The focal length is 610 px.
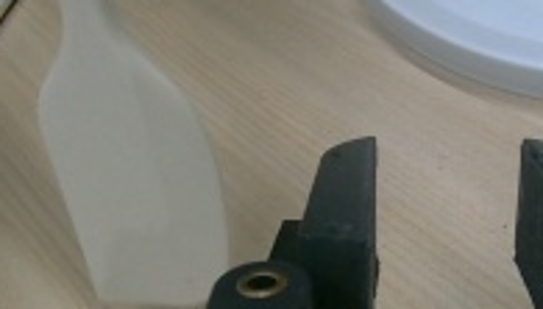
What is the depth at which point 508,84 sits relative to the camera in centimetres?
17.0

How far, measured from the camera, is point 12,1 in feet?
0.923

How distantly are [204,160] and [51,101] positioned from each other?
3.5 cm

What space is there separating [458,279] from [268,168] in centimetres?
6.7

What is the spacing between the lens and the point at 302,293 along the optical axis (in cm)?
6.7

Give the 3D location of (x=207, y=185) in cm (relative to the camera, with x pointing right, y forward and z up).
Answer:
(-1.4, 14.6, -0.7)

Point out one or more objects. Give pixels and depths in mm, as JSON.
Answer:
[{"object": "matt rubbery spatula", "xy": [121, 151], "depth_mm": 147}]

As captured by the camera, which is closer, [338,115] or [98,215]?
[98,215]

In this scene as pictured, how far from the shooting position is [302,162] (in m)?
0.182

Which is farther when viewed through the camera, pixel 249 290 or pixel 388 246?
pixel 388 246

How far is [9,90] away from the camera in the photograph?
0.245 metres

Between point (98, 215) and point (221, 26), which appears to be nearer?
point (98, 215)

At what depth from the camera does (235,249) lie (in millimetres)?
172

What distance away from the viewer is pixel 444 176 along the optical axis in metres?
0.164

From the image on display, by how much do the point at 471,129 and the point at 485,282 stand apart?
0.157ft

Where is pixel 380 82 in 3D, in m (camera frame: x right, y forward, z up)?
(0.035, 0.191, 0.023)

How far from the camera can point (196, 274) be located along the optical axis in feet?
0.502

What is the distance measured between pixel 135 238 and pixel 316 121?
0.065 m
